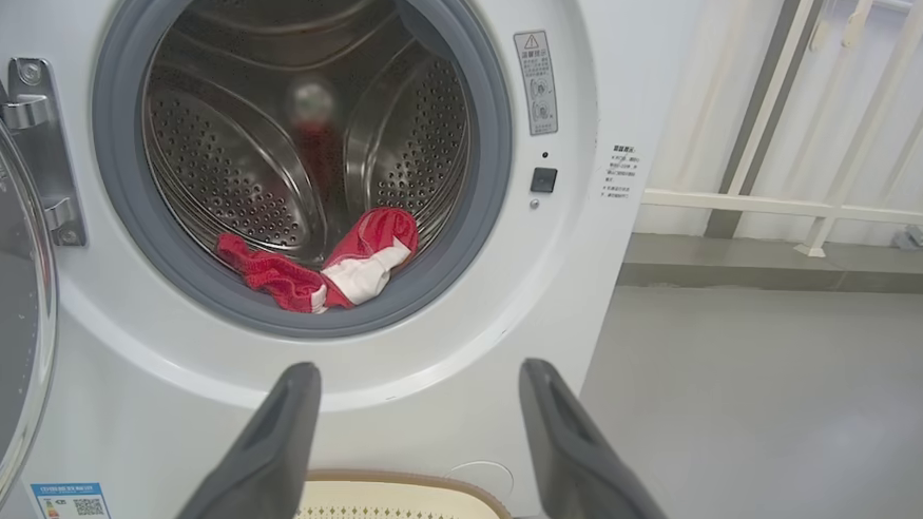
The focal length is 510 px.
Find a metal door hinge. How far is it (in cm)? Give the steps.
Pixel: (31, 115)
Edges: (18, 58), (58, 245)
Size in pixels = √((58 − 18)² + (245 − 58)²) = 191 px
Physical size ≈ 14.1 cm
Distance = focal length × physical size ÷ size in pixels = 510 × 14.1 ÷ 191 = 37.6 cm
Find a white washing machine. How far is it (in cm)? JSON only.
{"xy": [68, 64], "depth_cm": 35.3}
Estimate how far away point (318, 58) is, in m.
0.68
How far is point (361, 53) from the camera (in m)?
0.68
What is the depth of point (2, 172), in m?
0.24
